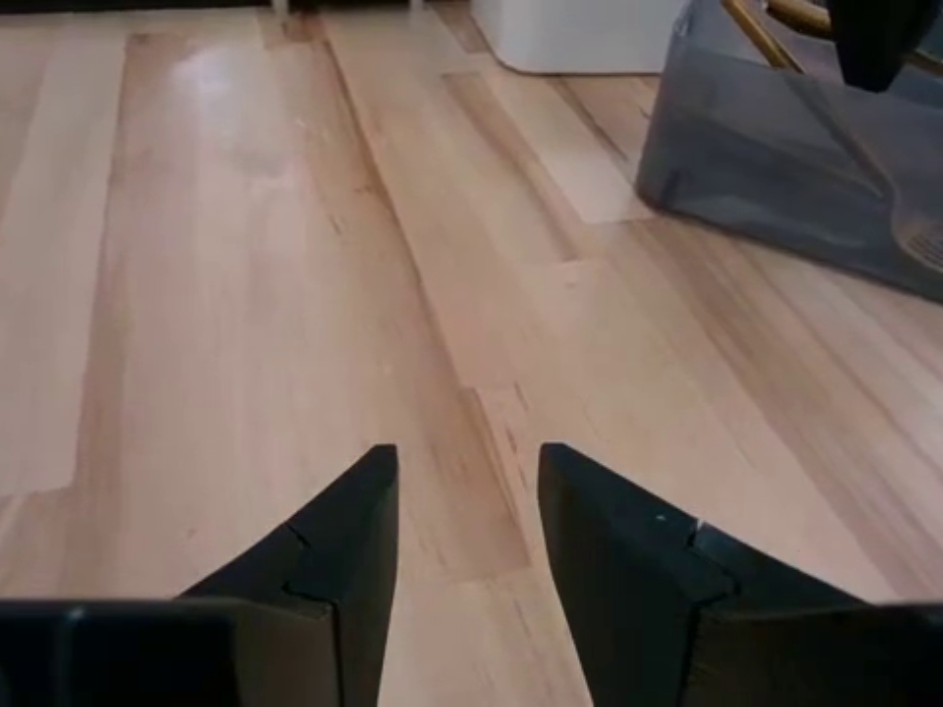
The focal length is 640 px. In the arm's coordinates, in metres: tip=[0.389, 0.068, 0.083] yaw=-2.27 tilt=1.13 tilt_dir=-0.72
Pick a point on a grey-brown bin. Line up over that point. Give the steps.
Grey-brown bin: pixel (855, 160)
Going straight down, the gripper lands at: (441, 658)
Gap right in the image ~ 0.183 m
Gap up in the image ~ 0.191 m
Image right, in the arm's axes = (cos(yaw), sin(yaw)) = (cos(-2.27), sin(-2.27)) = (-0.644, -0.765)
Image up, in the arm's axes = (-sin(yaw), cos(yaw)) = (0.765, -0.644)
Move = gap right * image right + gap up * image up = 0.183 * (-0.644, -0.765) + 0.191 * (0.765, -0.644) = (0.028, -0.263) m
Target = tip + move = (0.389, 0.068) + (0.028, -0.263) = (0.417, -0.195) m
Distance to move = sqrt(0.028**2 + (-0.263)**2) = 0.264 m
Lined up to begin with (within 0.02 m)? 0.264 >= 0.02, so no
